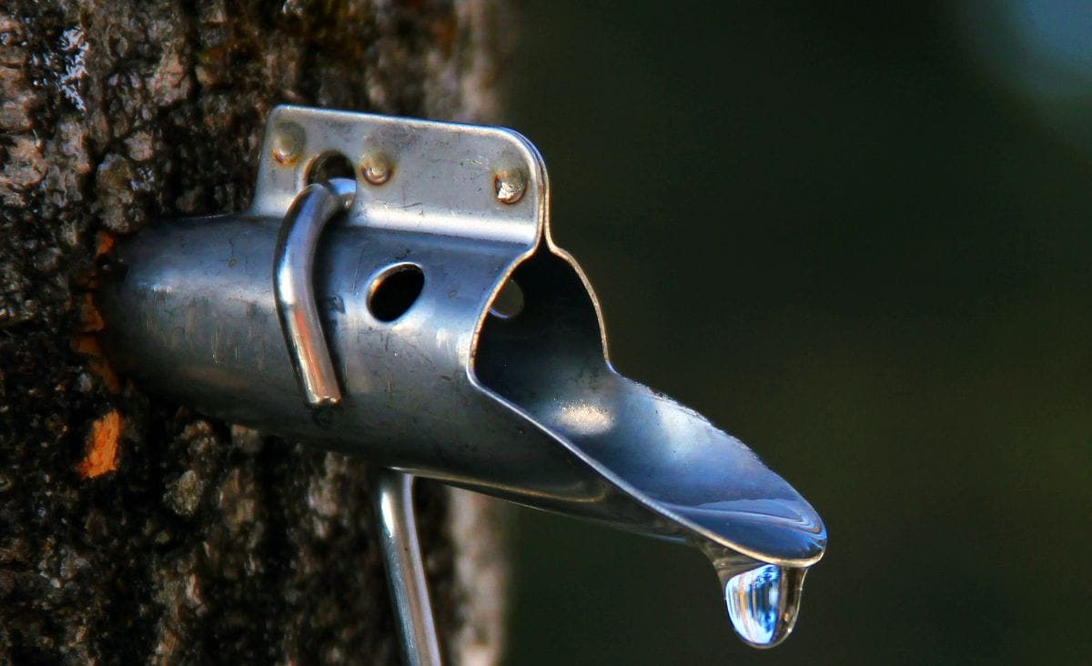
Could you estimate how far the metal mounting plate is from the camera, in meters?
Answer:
0.199 m.
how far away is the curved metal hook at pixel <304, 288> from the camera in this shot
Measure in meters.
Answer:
0.188 m.
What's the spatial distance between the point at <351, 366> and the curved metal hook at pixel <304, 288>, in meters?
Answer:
0.009 m.
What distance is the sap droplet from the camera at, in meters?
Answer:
0.193 m.
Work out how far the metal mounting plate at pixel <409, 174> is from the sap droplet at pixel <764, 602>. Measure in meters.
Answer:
0.059 m.
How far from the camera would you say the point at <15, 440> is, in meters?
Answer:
0.201 m.
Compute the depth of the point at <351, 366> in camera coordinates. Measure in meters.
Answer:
0.190 m.
